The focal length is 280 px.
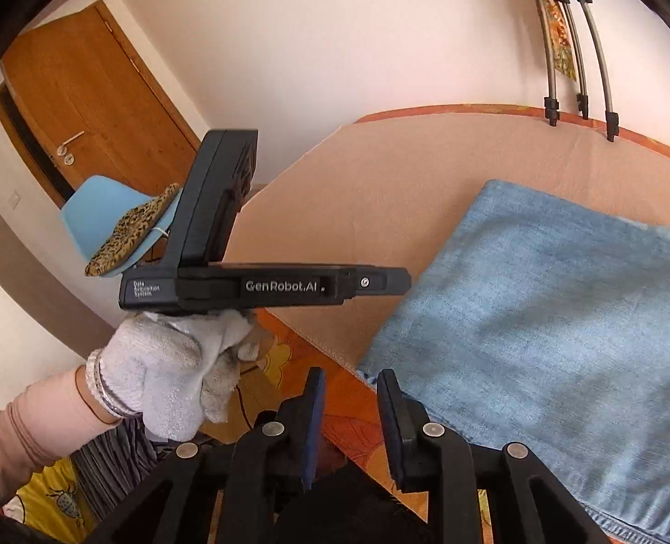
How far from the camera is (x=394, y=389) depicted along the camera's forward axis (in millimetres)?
96

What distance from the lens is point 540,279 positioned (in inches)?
6.39

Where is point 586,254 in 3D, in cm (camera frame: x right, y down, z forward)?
(19.3, -2.0, 15.5)

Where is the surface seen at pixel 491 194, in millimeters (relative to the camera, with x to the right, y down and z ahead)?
(155, -82, 247)

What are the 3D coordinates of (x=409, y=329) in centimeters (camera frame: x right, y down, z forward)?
(5.1, 3.9, 18.6)

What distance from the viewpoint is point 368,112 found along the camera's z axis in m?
0.73

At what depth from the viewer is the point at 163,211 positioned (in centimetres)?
76.9

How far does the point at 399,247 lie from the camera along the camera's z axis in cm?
29.6

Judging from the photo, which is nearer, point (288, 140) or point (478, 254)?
point (478, 254)

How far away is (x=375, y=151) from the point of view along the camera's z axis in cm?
48.1

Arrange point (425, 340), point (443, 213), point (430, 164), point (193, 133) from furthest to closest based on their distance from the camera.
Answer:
point (193, 133) > point (430, 164) > point (443, 213) > point (425, 340)

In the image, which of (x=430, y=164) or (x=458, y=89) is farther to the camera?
(x=458, y=89)

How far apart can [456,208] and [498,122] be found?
10.59 inches

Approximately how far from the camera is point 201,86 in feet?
3.68

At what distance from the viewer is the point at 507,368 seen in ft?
0.46

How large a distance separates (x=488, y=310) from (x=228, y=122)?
152.4 cm

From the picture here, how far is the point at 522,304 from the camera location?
15.8 centimetres

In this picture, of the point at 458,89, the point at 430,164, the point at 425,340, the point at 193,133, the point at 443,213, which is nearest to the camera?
the point at 425,340

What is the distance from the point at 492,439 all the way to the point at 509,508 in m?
0.10

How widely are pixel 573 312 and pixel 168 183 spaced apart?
5.406 feet

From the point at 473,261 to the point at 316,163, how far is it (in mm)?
422

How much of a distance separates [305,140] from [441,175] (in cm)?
83.0

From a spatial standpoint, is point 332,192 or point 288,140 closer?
point 332,192
